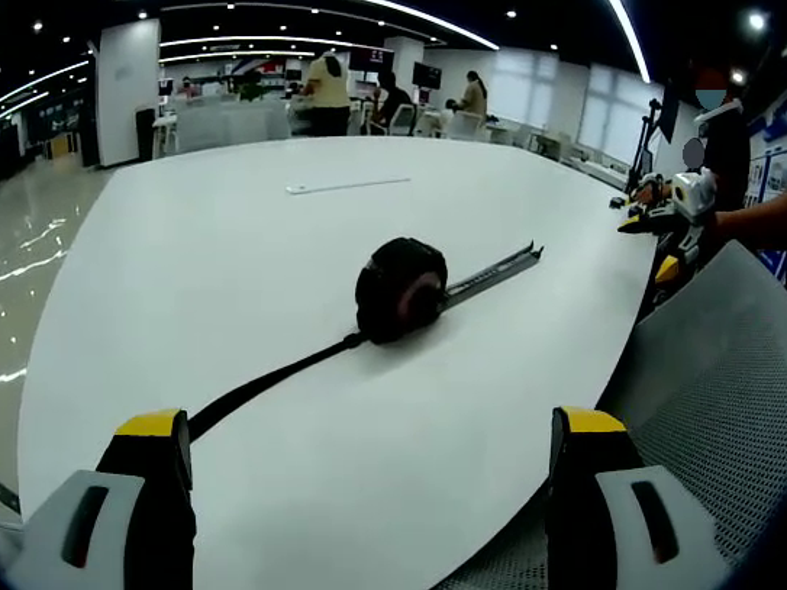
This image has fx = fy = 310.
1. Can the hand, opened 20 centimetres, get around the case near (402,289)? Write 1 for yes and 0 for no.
1
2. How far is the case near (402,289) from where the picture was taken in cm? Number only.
24.2
